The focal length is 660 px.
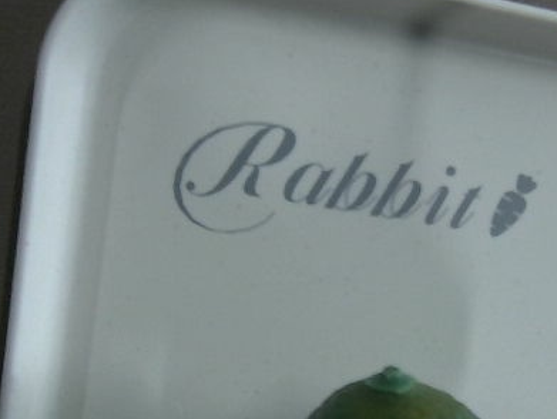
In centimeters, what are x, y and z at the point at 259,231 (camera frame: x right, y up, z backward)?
(-0.4, -0.5, -16.1)

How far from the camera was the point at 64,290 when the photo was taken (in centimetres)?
15.9

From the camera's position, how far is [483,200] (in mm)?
162

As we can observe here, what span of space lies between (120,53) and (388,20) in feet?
0.202

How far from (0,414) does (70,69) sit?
8.1 cm

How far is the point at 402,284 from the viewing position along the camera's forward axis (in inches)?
6.43

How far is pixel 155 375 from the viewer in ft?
0.535

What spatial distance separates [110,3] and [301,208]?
62 millimetres

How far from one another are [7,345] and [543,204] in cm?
13.3

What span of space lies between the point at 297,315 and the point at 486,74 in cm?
7.5

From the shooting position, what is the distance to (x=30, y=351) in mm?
158

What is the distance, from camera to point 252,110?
0.517 feet

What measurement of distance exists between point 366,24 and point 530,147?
50 mm

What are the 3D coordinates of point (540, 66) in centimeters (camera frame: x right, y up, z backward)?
(6.4, 3.5, -15.9)

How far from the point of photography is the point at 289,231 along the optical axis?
16.1 cm

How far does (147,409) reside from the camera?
16.4 centimetres

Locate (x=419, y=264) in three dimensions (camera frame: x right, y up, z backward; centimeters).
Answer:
(3.5, -1.4, -16.3)

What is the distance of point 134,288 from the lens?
161mm
